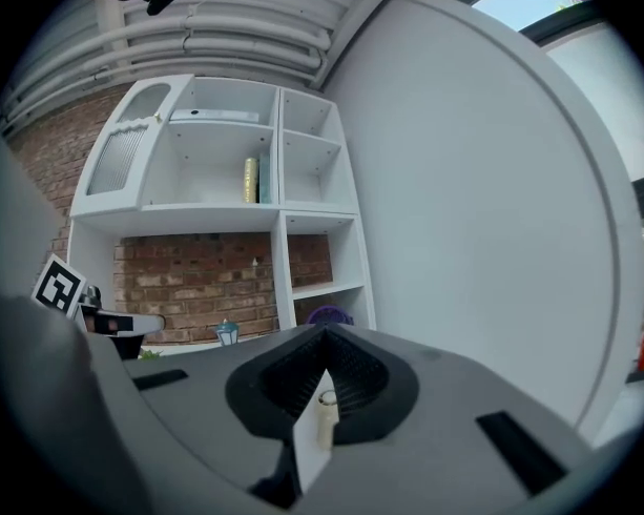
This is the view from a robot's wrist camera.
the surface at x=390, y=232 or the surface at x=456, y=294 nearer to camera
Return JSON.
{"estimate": "surface at x=456, y=294"}
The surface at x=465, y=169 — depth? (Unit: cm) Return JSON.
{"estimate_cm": 32.8}
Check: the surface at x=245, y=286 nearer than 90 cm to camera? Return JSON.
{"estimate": true}
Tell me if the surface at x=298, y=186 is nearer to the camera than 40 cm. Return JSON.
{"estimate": false}
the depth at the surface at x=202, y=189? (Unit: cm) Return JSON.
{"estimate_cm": 56.0}
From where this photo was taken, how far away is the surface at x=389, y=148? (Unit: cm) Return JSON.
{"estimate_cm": 54.3}
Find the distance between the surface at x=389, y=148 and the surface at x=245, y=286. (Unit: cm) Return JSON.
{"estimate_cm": 86.3}
